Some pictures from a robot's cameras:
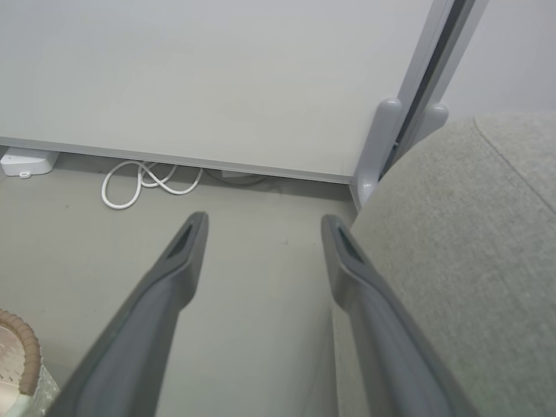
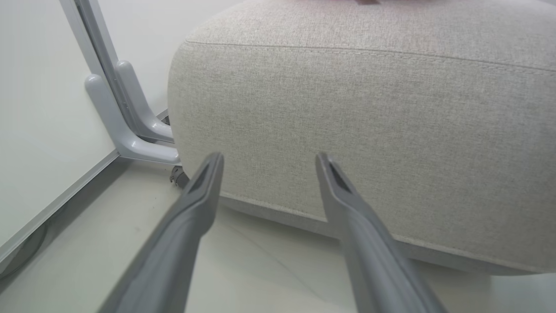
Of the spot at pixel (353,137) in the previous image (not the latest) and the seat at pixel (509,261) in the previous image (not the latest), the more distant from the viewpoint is the spot at pixel (353,137) in the previous image (not the latest).
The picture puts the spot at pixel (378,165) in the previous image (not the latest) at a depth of 56 cm.
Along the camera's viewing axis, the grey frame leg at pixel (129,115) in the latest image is 55 cm out.
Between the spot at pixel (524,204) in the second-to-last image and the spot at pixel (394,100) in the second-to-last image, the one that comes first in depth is the spot at pixel (524,204) in the second-to-last image.
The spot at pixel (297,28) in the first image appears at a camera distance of 41 cm.
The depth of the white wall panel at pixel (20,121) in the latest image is 35 cm.
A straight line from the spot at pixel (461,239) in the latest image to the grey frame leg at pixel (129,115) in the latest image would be 65 cm long.
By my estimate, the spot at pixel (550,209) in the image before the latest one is 13 cm from the camera.
